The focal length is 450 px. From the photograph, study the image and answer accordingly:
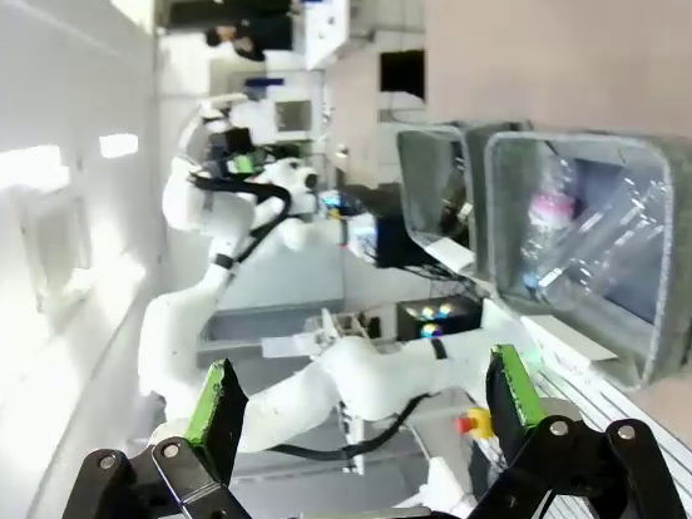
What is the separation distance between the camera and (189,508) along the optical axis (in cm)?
8.5

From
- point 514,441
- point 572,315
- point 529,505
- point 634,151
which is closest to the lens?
point 529,505

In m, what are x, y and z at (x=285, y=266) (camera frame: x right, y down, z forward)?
(-0.727, 0.083, 5.440)

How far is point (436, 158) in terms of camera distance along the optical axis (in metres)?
0.843

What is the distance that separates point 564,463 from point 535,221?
1.717 feet

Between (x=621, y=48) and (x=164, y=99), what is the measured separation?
5571mm

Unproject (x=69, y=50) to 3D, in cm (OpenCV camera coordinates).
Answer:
(-189.1, -142.0, 249.1)

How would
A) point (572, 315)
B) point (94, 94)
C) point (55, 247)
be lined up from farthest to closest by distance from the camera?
1. point (94, 94)
2. point (55, 247)
3. point (572, 315)

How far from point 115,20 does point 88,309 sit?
8.551 ft

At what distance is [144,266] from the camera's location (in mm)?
4430

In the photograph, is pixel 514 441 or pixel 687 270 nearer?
pixel 514 441

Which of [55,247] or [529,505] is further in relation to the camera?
[55,247]

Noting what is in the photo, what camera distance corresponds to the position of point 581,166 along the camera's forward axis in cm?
49.1

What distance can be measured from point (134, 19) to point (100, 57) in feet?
5.418

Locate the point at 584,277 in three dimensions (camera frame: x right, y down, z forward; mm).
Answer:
(290, 22, 505)

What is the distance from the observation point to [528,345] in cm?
87.5

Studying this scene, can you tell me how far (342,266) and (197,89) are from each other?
2829 mm

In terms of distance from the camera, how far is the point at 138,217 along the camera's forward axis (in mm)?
4317

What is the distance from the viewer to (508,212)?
55.9 cm

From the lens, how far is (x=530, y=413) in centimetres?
11.1

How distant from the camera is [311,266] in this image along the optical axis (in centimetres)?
550.5

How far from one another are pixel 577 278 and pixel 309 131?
5370mm

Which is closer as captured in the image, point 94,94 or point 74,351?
point 74,351
